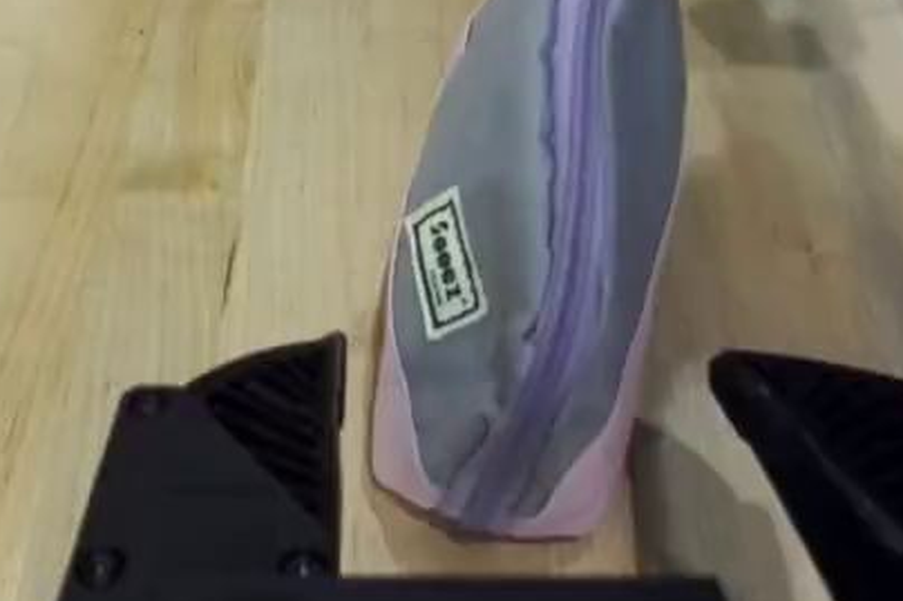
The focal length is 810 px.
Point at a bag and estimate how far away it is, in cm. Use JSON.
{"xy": [528, 242], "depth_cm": 18.7}
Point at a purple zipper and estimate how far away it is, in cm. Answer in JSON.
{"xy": [573, 296], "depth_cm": 18.5}
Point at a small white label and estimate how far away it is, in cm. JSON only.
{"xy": [443, 264], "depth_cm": 21.1}
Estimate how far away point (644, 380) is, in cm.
27.1
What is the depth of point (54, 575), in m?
0.24
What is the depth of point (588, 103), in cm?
19.4
